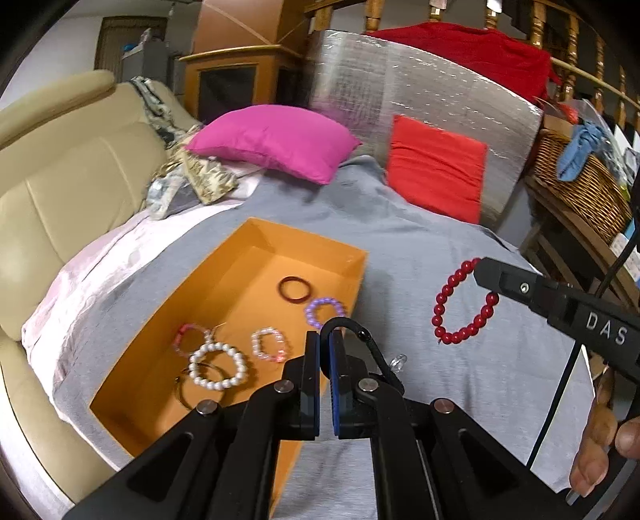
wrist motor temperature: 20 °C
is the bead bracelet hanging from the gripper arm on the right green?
no, it's red

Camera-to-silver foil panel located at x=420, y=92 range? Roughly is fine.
72 cm.

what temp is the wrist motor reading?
20 °C

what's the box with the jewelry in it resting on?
a grey blanket or sheet

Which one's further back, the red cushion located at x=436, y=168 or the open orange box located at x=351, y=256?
The red cushion.

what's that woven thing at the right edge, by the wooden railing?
It's a brown wicker basket with some items in it.

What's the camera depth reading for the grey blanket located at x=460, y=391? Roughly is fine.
27 cm.

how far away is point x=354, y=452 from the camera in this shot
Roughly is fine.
21 cm.

